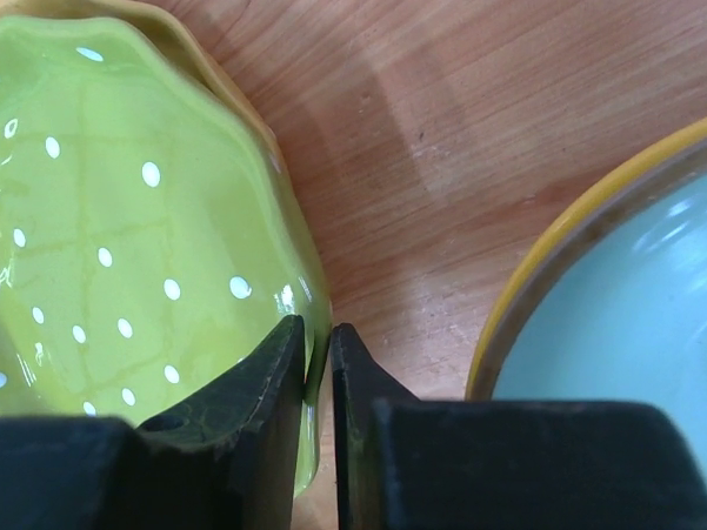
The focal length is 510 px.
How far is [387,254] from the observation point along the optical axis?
176mm

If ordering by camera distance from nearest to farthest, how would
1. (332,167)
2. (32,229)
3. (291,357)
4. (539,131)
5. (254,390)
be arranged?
(254,390)
(291,357)
(539,131)
(332,167)
(32,229)

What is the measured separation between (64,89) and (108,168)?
30mm

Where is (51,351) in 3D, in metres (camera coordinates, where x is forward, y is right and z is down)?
(0.219, -0.135, 0.039)

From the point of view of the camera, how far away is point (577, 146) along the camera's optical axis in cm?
14.3

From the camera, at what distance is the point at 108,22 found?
0.145m

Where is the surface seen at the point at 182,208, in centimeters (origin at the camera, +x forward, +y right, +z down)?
(16.9, -5.8, -1.9)

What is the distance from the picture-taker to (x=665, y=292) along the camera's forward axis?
13.5 cm

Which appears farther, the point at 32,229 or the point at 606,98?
the point at 32,229

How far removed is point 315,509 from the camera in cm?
22.9

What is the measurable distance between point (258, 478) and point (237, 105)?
112 mm

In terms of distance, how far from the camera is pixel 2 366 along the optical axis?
220mm

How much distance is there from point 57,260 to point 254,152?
0.111 metres

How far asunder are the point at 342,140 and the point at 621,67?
0.270ft

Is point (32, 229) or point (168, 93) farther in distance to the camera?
point (32, 229)

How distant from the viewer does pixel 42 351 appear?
220 mm

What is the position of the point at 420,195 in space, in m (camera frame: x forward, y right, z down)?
(0.165, 0.022, -0.023)

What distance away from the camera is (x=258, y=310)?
170 millimetres

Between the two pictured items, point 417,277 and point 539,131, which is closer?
point 539,131

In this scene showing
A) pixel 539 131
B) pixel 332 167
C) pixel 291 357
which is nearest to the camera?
pixel 291 357

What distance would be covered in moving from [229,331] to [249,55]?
0.096 m

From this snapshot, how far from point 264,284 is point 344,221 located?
36 mm

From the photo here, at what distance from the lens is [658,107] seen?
0.133 m
